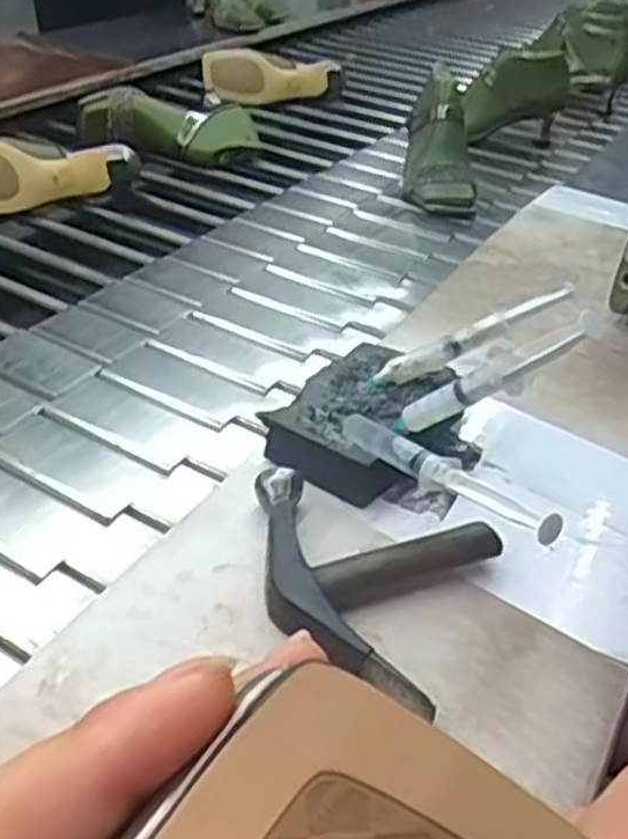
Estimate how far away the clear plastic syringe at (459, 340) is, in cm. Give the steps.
Edges: (372, 384), (572, 293)
Actual span ≈ 14.5 cm
Span in pixels = √((572 − 372)² + (384 − 293)²) = 220 px
Focal length ≈ 880 px
Depth = focal length × actual span / span in pixels = 880 × 14.5 / 220 = 58.0 cm
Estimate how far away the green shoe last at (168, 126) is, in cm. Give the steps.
Edges: (77, 110), (259, 143)
Actual span ≈ 24.2 cm
Span in pixels = √((259 − 77)² + (143 − 110)²) = 185 px
Depth = focal length × actual span / span in pixels = 880 × 24.2 / 185 = 115.1 cm
